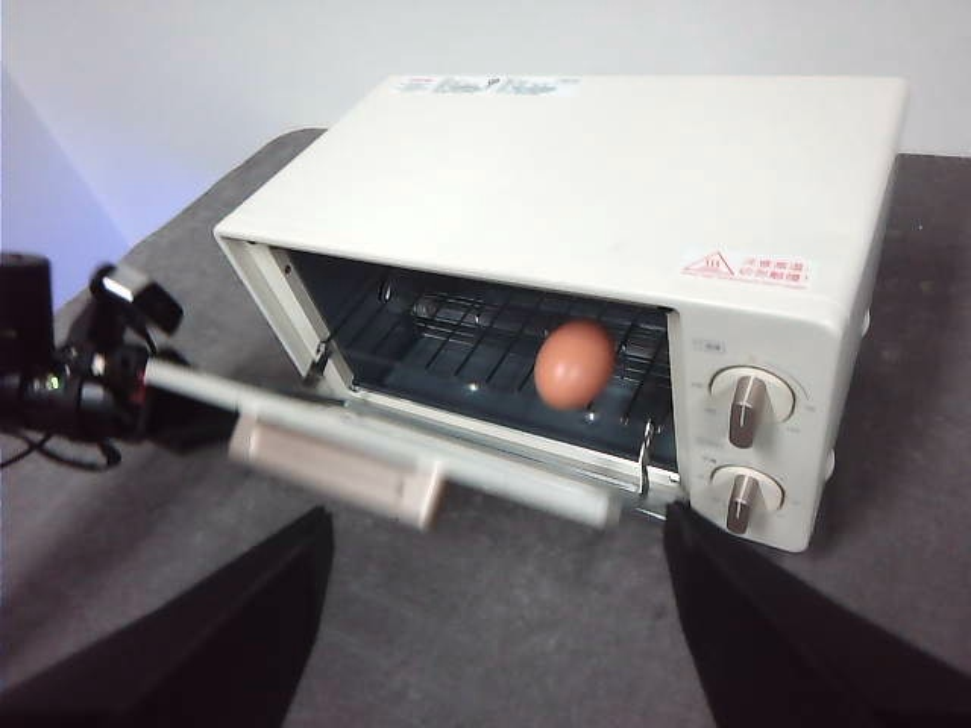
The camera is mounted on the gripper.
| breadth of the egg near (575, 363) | 4.6 centimetres |
